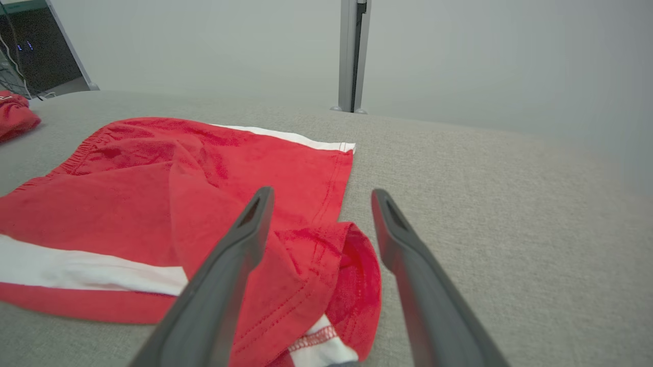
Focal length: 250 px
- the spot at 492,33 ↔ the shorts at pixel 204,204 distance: 24.3 inches
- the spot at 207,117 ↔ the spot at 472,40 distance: 21.4 inches
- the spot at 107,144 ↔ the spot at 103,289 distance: 6.7 inches
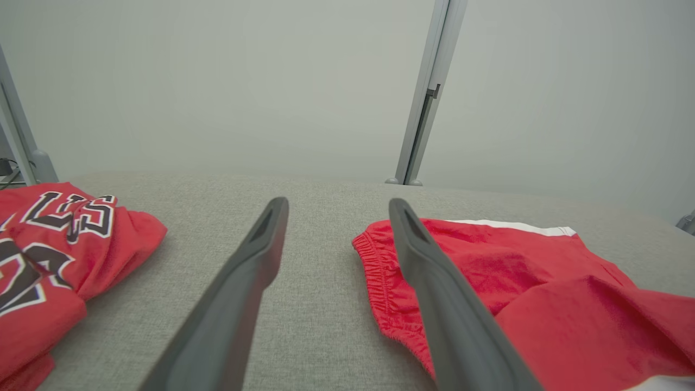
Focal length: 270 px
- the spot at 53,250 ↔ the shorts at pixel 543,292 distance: 14.7 inches
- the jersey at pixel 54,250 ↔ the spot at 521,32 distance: 33.1 inches
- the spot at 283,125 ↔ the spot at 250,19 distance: 9.3 inches
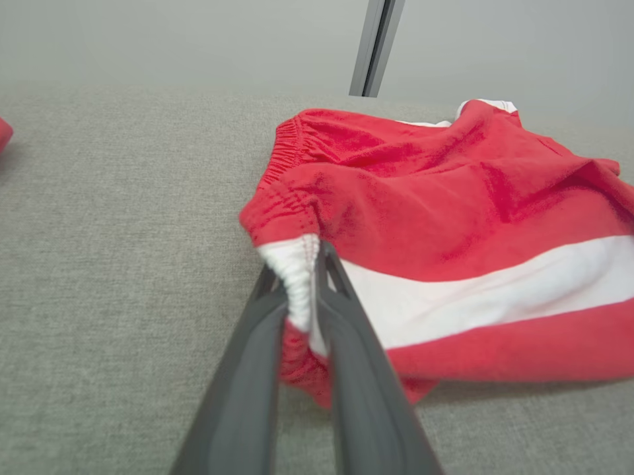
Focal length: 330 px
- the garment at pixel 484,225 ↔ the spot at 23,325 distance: 9.2 inches
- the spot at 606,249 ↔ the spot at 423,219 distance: 4.5 inches
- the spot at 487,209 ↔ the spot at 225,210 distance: 6.2 inches
